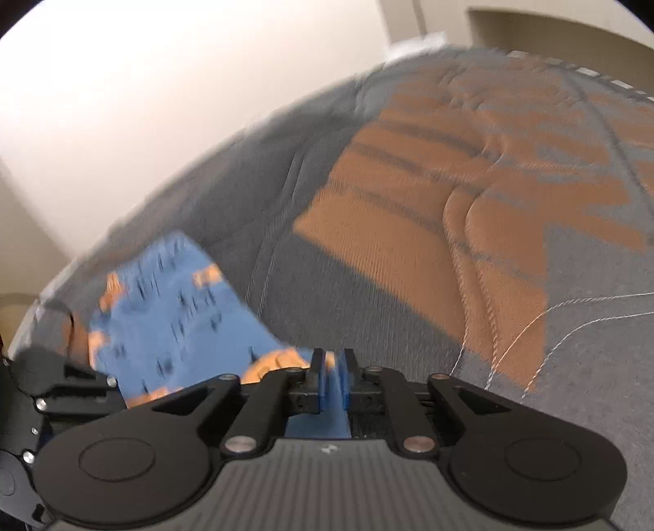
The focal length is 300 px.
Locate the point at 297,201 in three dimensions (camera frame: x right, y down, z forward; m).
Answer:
(-0.036, -0.095, 0.327)

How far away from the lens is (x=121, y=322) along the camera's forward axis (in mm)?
259

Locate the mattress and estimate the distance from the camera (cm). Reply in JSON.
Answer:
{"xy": [450, 245], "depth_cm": 22.5}

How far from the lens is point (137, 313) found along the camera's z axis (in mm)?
261

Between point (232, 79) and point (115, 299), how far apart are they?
1.26 metres

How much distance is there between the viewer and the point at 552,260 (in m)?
0.18

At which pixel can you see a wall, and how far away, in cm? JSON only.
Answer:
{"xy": [163, 102], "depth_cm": 98.9}

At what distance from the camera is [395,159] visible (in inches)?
12.79

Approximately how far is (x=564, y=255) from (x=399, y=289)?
0.14m

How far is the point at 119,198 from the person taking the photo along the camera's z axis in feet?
3.56

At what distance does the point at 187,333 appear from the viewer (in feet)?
0.73

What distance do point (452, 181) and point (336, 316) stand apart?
0.595 feet

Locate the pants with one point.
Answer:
[171,327]

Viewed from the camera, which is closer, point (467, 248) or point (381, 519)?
point (381, 519)

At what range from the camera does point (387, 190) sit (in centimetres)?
29.1

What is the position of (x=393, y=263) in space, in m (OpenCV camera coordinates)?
(0.049, -0.018, 0.230)

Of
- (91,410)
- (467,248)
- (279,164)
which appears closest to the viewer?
(91,410)

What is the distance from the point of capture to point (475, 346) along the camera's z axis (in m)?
0.17

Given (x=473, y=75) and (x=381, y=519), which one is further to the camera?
(x=473, y=75)

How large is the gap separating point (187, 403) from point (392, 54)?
40.48 inches
